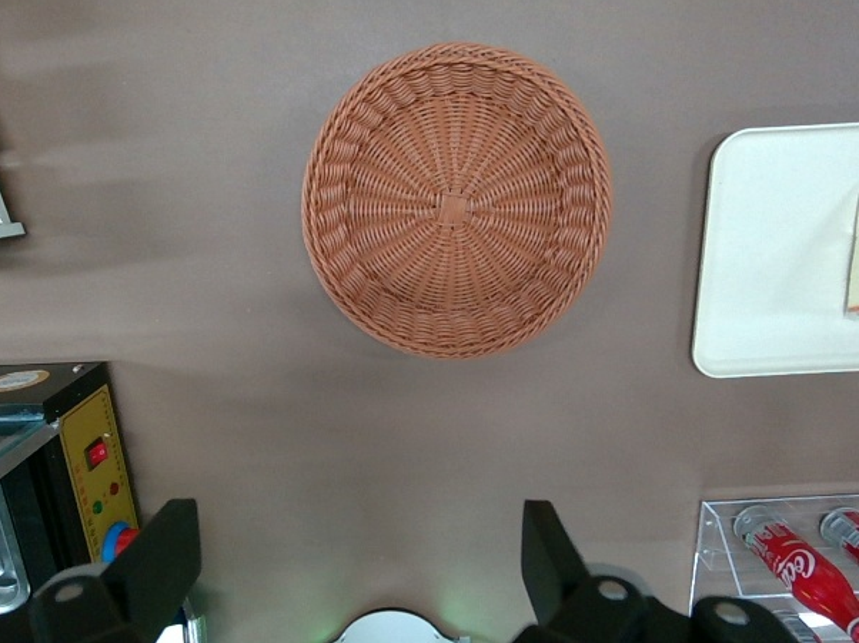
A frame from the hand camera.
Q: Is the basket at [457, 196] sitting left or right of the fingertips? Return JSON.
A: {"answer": "right"}
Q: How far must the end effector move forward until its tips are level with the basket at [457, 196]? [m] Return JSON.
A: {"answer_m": 0.421}
